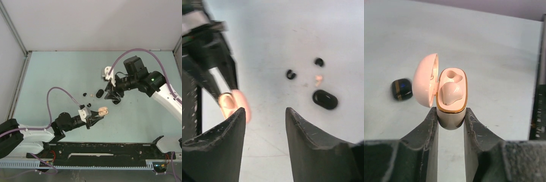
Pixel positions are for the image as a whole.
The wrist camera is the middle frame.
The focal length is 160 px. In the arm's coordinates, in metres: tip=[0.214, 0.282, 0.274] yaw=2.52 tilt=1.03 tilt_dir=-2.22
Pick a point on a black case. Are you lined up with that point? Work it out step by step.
Black case: pixel (324, 99)
Where the gripper would land if lowered straight down: (262, 113)
Error right in the picture ≈ 0.154 m
Error up in the picture ≈ 0.034 m
Picture right, in the arm's axes = (cos(yaw), sin(yaw)) = (cos(2.52), sin(2.52)) = (-0.813, 0.582)
Picture up, in the arm's axes = (-sin(yaw), cos(yaw)) = (-0.582, -0.813)
Move = error right · picture right + error up · picture up = 0.154 · (-0.813, 0.582) + 0.034 · (-0.582, -0.813) = (-0.145, 0.062) m
Target = tip + move = (0.214, 0.282) + (-0.145, 0.062) = (0.069, 0.344) m
Distance to move = √((-0.145)² + 0.062²) = 0.158 m
Lined up (within 0.02 m)? 0.158 ≥ 0.02, so no
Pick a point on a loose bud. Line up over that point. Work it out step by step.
Loose bud: pixel (318, 79)
Where the gripper would land if lowered straight down: (262, 113)
Error right in the picture ≈ 0.148 m
Error up in the picture ≈ 0.089 m
Picture right, in the arm's axes = (cos(yaw), sin(yaw)) = (cos(2.52), sin(2.52)) = (-0.813, 0.582)
Picture up, in the arm's axes = (-sin(yaw), cos(yaw)) = (-0.582, -0.813)
Move = error right · picture right + error up · picture up = 0.148 · (-0.813, 0.582) + 0.089 · (-0.582, -0.813) = (-0.172, 0.014) m
Target = tip + move = (0.214, 0.282) + (-0.172, 0.014) = (0.042, 0.296) m
Distance to move = √((-0.172)² + 0.014²) = 0.173 m
Lined up to begin with (within 0.02 m)? 0.173 ≥ 0.02, so no
